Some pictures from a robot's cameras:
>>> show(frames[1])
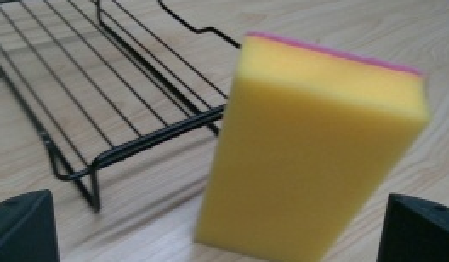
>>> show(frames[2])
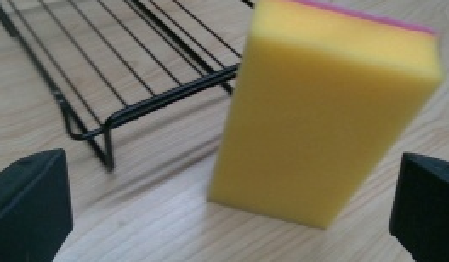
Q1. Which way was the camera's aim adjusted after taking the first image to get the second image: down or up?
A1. down

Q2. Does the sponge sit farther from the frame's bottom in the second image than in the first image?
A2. yes

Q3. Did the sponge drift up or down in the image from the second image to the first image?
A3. down

